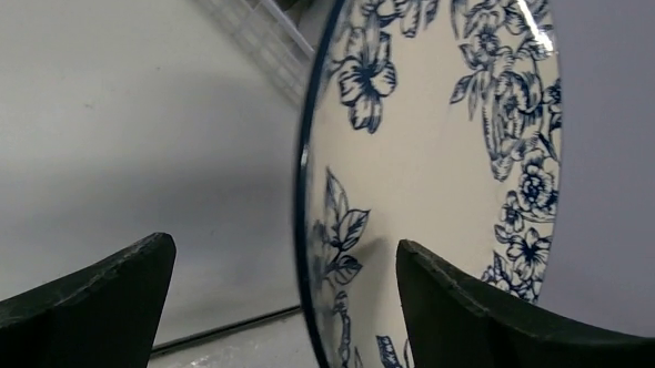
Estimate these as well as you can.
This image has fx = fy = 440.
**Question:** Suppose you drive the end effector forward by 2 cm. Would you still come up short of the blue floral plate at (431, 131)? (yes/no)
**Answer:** yes

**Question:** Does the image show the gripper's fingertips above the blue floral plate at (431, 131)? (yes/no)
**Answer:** no

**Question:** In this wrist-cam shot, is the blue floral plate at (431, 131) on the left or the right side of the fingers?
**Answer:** right

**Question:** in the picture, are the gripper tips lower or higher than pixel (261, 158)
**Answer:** lower

